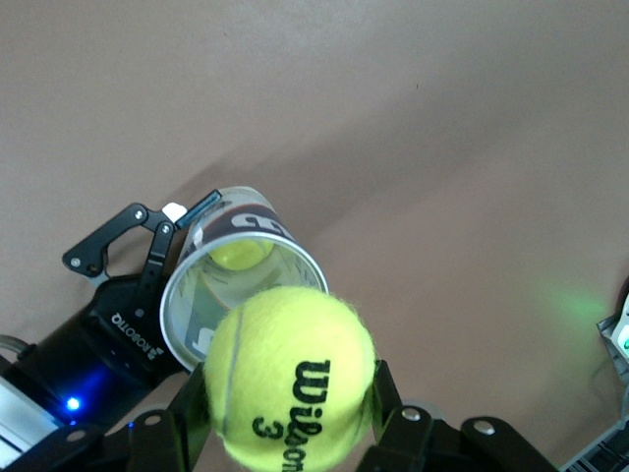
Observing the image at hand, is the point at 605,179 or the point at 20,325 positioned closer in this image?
the point at 20,325

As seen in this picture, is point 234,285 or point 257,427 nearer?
point 257,427

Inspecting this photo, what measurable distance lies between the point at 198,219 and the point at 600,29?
476mm

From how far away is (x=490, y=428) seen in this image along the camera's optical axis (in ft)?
0.33

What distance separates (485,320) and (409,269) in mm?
136

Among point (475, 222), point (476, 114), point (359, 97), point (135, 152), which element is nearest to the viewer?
point (135, 152)

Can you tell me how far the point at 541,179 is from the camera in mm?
447

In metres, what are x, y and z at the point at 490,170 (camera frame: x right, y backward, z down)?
(0.196, -0.427, -0.075)

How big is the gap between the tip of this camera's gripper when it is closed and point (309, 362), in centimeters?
4.1

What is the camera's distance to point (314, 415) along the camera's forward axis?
0.414ft

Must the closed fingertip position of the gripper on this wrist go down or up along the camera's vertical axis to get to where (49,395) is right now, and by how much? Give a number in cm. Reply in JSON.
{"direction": "down", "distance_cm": 3.3}

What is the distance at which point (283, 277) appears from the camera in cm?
25.4

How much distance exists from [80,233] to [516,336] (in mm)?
523

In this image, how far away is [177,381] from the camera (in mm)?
400

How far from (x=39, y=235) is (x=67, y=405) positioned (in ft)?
0.58

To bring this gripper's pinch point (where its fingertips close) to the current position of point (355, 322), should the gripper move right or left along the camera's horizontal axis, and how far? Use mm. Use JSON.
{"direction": "right", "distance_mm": 25}

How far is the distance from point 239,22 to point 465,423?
34.2 centimetres

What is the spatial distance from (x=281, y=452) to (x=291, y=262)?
0.433ft

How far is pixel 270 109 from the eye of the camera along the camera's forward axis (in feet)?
1.15

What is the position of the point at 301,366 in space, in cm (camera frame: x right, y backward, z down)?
(-0.5, -12.7, 4.3)

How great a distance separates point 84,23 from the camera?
0.30 m

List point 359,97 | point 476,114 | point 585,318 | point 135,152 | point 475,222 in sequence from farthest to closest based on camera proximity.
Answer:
point 585,318 → point 475,222 → point 476,114 → point 359,97 → point 135,152

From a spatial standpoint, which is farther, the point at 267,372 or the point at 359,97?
the point at 359,97

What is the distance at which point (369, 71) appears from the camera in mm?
365

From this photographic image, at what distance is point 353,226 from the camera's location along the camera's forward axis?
1.319 ft

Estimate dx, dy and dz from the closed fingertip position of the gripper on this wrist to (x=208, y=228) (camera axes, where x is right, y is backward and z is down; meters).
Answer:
(-0.048, -0.043, -0.065)

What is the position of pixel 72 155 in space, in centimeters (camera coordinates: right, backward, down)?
(-20.8, -32.0, -6.9)
